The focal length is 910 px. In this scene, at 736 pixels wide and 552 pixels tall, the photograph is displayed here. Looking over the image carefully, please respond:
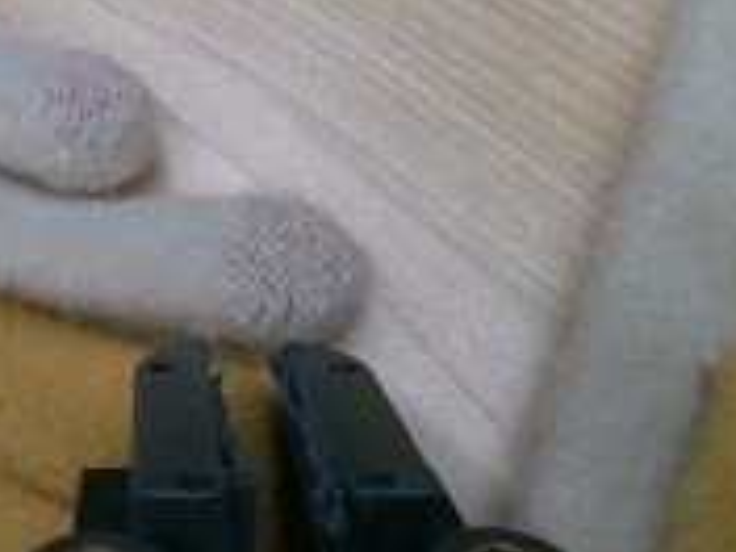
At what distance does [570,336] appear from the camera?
123 millimetres

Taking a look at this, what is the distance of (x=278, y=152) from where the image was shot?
13.4cm

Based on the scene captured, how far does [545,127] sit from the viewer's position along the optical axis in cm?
13.8

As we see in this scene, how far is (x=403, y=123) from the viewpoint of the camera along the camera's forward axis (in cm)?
13.7

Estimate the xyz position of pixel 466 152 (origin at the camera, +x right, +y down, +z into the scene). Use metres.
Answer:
(0.013, -0.017, 0.136)

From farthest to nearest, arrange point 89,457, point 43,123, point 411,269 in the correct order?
point 411,269 > point 43,123 > point 89,457

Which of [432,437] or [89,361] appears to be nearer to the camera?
[89,361]

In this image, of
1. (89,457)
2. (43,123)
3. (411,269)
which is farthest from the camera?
(411,269)

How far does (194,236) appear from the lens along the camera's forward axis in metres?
0.097

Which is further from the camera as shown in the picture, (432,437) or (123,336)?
(432,437)

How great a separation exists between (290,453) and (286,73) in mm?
72

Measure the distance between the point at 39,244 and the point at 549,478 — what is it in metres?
0.064

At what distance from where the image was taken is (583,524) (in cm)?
10.7

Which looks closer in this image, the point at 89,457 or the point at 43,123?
the point at 89,457

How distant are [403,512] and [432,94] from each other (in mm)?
81

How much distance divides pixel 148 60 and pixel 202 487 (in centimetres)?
8.8

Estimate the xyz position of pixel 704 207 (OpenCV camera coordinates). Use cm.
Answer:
(3.9, -0.8, 12.2)

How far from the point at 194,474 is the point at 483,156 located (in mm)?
78

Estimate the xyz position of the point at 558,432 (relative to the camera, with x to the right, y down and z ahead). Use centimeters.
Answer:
(2.2, 1.9, 11.4)

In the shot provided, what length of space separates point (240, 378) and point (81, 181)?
0.043m

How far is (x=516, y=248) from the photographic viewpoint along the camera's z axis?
12.9 cm

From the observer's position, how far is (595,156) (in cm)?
13.7

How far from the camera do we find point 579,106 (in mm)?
140
